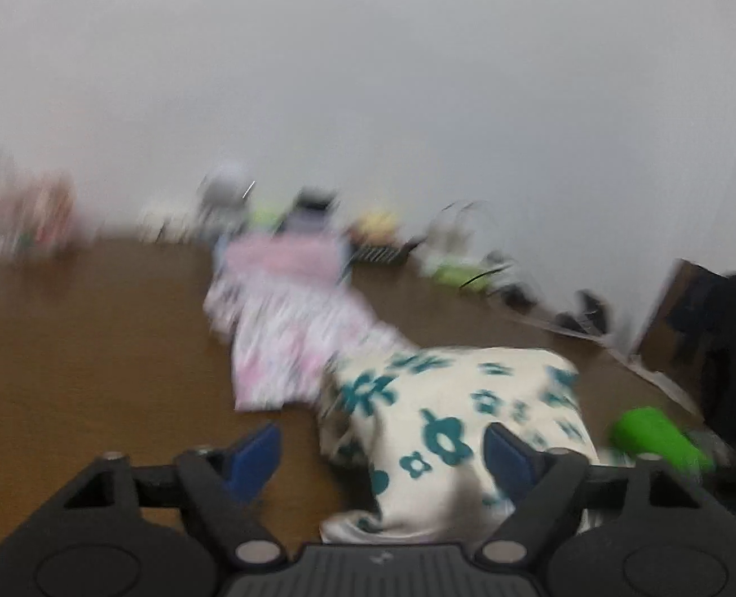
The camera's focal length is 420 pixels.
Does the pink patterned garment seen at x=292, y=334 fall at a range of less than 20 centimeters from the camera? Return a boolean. False
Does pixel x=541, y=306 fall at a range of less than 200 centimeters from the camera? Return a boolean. True
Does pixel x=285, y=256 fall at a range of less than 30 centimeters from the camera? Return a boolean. False
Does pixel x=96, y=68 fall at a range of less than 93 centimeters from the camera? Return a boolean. True
